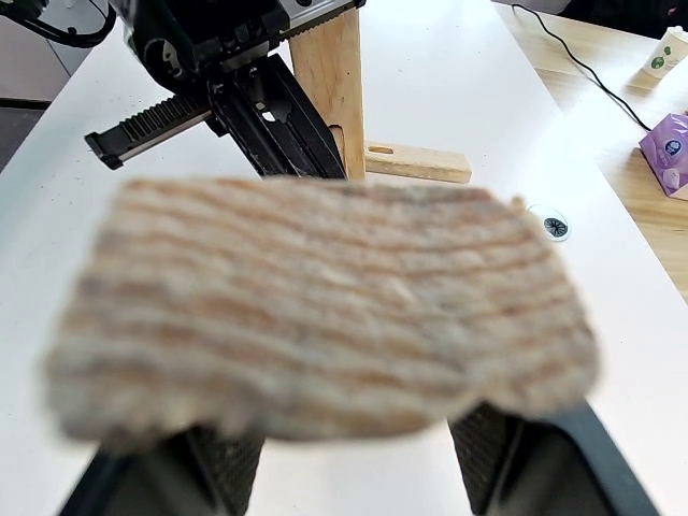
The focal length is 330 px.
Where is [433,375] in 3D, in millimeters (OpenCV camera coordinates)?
(17, 22, 67)

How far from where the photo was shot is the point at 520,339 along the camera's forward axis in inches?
2.65

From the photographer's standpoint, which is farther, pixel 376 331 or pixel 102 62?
pixel 102 62

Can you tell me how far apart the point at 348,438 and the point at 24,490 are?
0.828 feet

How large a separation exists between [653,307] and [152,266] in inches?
17.84

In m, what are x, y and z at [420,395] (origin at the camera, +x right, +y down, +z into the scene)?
(0.015, 0.026, 0.067)

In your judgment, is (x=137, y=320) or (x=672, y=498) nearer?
(x=137, y=320)

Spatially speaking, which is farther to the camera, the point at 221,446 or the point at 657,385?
the point at 657,385

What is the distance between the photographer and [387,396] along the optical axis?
0.219ft

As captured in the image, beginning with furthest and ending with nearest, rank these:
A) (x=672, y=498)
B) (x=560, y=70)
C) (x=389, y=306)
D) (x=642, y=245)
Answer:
(x=560, y=70) → (x=642, y=245) → (x=672, y=498) → (x=389, y=306)

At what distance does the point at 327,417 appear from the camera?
0.209ft

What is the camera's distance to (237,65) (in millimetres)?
130

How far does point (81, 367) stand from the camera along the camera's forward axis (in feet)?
0.203

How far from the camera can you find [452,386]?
0.214ft

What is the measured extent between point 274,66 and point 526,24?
3.024 feet

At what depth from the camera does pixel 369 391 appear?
0.066 meters

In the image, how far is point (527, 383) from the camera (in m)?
0.059

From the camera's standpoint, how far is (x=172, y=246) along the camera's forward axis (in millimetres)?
84

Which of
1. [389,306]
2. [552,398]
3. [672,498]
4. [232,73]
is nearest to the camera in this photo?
[552,398]

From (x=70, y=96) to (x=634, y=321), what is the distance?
26.46 inches

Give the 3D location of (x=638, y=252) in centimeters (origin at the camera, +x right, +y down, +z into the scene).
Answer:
(33.9, -2.1, 38.3)

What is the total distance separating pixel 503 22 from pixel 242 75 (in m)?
0.861

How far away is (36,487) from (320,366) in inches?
9.89
